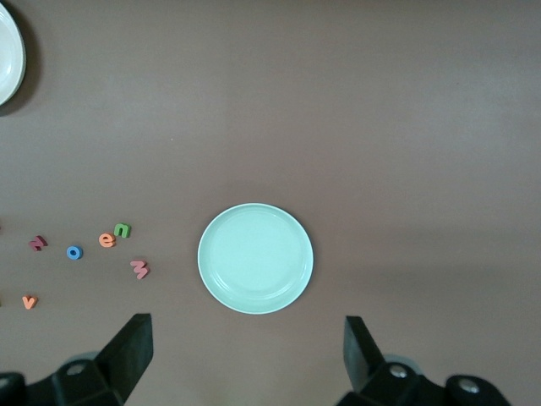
- is it lined up with the empty green plate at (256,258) within 4 centimeters or not
Reply YES or NO.
- NO
- Along the approach direction, how far is the empty green plate past the fingertips? Roughly is fine.
- Still 41 centimeters.
